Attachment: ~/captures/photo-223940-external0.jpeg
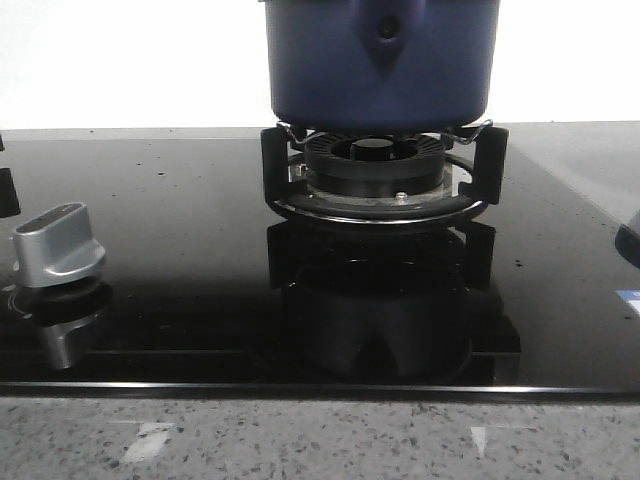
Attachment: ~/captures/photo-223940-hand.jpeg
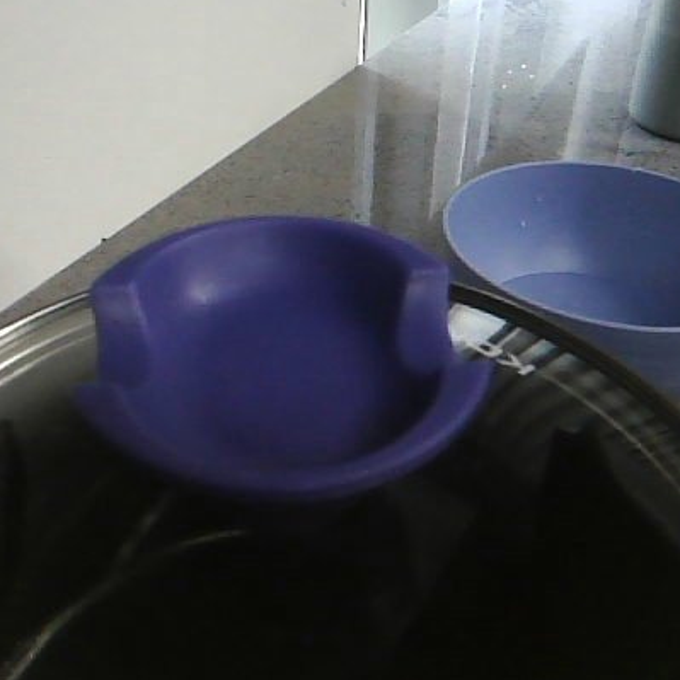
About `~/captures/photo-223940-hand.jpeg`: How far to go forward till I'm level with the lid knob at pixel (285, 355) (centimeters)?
1.9 cm
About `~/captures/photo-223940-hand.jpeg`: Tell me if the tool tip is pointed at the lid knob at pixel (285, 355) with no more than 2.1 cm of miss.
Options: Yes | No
Yes
